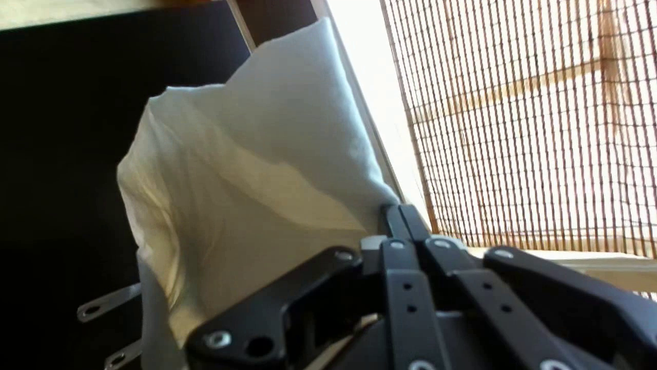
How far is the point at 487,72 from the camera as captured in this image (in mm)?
1073

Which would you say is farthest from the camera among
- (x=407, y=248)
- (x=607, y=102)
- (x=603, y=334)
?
(x=607, y=102)

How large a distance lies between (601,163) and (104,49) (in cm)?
114.3

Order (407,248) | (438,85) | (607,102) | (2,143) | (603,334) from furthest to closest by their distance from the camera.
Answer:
(438,85) → (607,102) → (2,143) → (407,248) → (603,334)

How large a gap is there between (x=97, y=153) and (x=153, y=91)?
110mm

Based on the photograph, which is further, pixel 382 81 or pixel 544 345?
pixel 382 81

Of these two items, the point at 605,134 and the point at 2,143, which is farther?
the point at 605,134

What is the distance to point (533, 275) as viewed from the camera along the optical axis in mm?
111

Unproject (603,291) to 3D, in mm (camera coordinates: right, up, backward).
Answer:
(74, -28, -103)

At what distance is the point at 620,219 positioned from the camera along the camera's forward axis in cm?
102.9

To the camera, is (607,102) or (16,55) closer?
(16,55)

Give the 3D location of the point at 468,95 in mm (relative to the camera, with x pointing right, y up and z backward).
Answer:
(410, 274, -1127)

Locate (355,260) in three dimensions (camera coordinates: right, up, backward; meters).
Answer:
(0.008, -0.024, -0.121)

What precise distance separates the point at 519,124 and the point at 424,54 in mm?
348

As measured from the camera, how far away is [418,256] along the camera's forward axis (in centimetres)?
13.8

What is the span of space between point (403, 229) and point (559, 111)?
3.534 ft

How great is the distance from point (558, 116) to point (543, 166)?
152 millimetres

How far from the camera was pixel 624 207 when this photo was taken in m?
1.016

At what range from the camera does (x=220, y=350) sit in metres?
0.084

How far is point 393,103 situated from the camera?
123.7 cm

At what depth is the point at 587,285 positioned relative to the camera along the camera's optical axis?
105mm

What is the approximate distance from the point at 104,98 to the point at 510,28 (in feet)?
3.194

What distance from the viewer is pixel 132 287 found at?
1.530 ft
